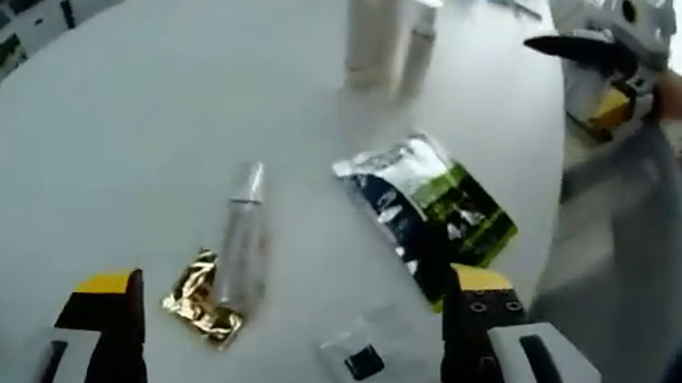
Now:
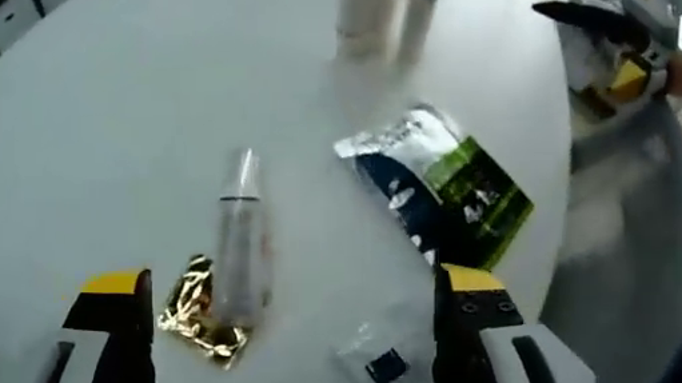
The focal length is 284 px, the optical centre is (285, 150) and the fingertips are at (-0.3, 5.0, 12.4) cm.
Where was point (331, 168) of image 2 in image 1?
[328, 185]
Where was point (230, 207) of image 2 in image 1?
[239, 207]
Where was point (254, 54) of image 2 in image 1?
[267, 80]
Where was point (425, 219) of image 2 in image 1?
[409, 233]
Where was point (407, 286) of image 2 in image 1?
[390, 291]
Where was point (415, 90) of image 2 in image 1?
[412, 120]
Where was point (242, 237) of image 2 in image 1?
[246, 236]
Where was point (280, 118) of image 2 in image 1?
[287, 138]
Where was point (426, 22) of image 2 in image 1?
[426, 58]
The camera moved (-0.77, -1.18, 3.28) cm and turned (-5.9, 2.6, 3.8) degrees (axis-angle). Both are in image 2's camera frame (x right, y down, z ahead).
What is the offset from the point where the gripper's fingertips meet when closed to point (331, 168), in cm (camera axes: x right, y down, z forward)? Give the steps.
In image 1: (328, 185)
Lens distortion: small
Corrected for the turn = (328, 185) rotated by (5.9, -2.6, -3.8) degrees = (316, 153)
Disparity in x = 316 − 331 = -15 px
Pixels from centre = 316 − 285 = 31 px
Depth = (focal length × move right − pixels from centre × move ahead) / disparity = (284 × (-0.77) − 31 × 3.28) / (-15) = (-218.68 − 101.68) / (-15) = -320.36 / (-15) = 21.4 cm
Right of the camera = (x − centre x) × depth / focal length = (331 − 285) × 21.4 / 284 = 3.5 cm
Down from the camera = (y − centre y) × depth / focal length = (168 − 150) × 21.4 / 284 = 1.4 cm
Offset = (right, down, depth) − fingertips = (3.5, 1.4, 21.4) − (-0.3, 5.0, 12.4) = (3.8, -3.6, 9.0) cm
Would closing now pinch that exact spot? no
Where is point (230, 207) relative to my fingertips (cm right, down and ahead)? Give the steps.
In image 1: (239, 207)
Lens distortion: small
Corrected for the turn = (239, 207) rotated by (5.9, -2.6, -3.8) degrees = (229, 181)
Disparity in y = 181 − 207 = -26 px
Pixels from centre = 181 − 150 = 31 px
Depth = (focal length × move down − pixels from centre × move ahead) / disparity = (284 × (-1.18) − 31 × 3.28) / (-26) = (-335.12 − 101.68) / (-26) = -436.8 / (-26) = 16.8 cm
Right of the camera ≈ -3.4 cm
Down from the camera ≈ 3.5 cm
Offset = (right, down, depth) − fingertips = (-3.4, 3.5, 16.8) − (-0.3, 5.0, 12.4) = (-3.1, -1.5, 4.4) cm
Would closing now pinch that exact spot? no
